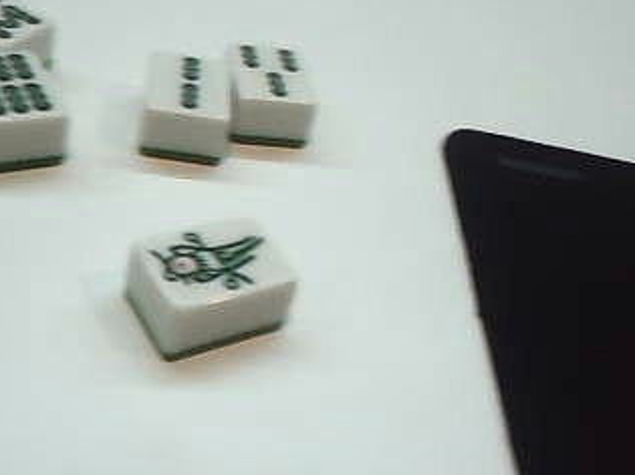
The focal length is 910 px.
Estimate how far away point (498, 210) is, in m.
0.36
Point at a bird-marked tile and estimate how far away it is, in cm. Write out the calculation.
Location: (208, 284)
Endpoints: (132, 308), (286, 261)
Size in pixels = √((286 - 132)² + (308 - 261)²) = 161 px
True size ≈ 4.9 cm
Distance from the camera = focal length × true size / size in pixels = 910 × 4.9 / 161 = 27.7 cm
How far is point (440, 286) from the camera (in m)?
0.32
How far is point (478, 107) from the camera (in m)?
0.43
